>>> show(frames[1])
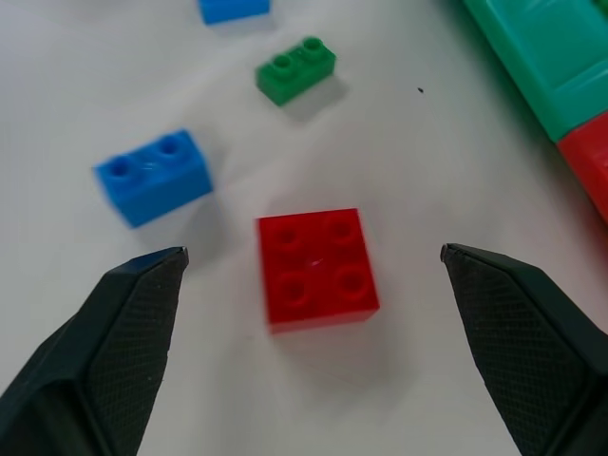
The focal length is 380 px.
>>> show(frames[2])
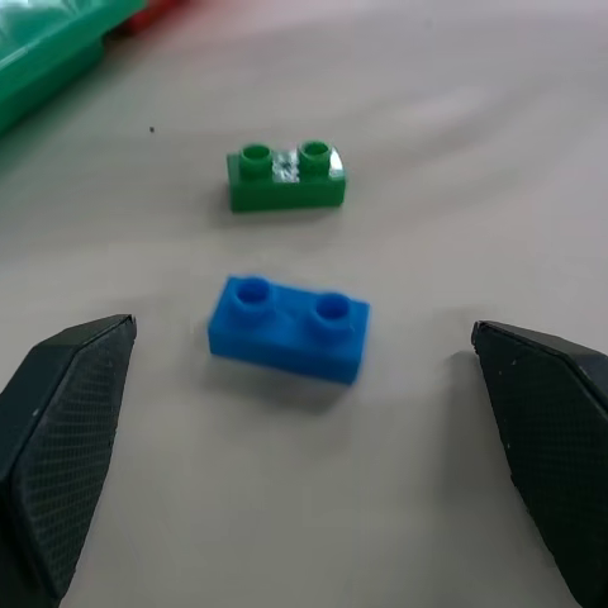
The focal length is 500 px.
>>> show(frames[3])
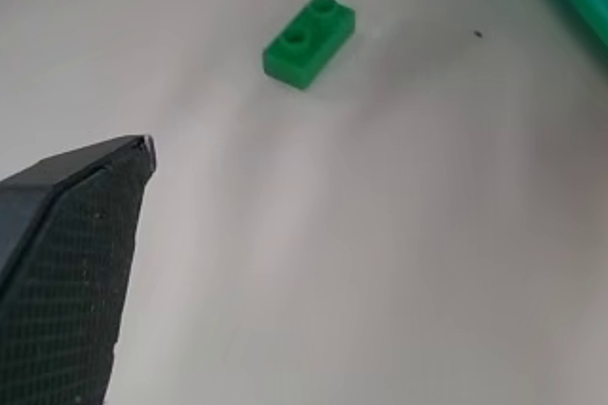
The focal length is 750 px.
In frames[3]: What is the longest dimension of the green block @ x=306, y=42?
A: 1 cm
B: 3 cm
B
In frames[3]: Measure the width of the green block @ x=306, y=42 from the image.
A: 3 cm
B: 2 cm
B
